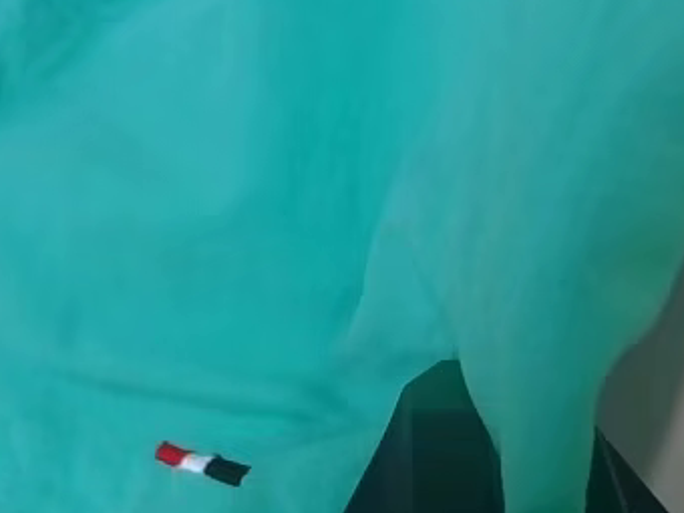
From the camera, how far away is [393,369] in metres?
0.099

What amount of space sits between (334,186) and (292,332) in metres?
0.024

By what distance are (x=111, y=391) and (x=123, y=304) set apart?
14 mm

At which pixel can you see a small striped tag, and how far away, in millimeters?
[204, 465], 109 millimeters

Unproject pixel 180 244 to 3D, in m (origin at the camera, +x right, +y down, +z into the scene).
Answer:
(-0.026, -0.002, 0.129)

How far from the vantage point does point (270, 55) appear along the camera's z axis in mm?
136

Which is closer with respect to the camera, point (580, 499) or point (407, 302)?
point (580, 499)

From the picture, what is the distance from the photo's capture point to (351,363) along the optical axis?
0.104m

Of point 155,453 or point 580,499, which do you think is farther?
point 155,453

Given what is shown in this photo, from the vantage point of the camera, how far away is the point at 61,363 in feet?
0.435

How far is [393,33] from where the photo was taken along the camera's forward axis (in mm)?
129

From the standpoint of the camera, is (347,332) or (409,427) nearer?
(409,427)

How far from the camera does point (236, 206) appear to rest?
0.415 ft

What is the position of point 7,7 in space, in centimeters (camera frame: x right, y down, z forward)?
(-7.1, -5.3, 17.8)

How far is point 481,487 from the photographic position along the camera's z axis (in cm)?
6.4

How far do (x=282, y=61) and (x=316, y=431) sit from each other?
0.209 feet

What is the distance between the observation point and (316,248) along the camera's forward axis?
0.386 feet
